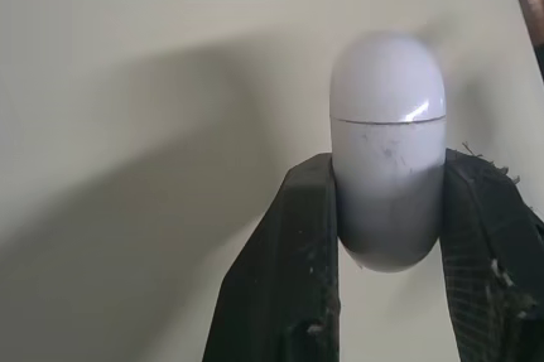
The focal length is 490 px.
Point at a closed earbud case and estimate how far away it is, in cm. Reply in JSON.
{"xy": [386, 144], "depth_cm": 8.0}
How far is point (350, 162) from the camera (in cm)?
8.2
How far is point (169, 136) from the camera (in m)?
0.113
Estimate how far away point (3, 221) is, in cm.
8.3
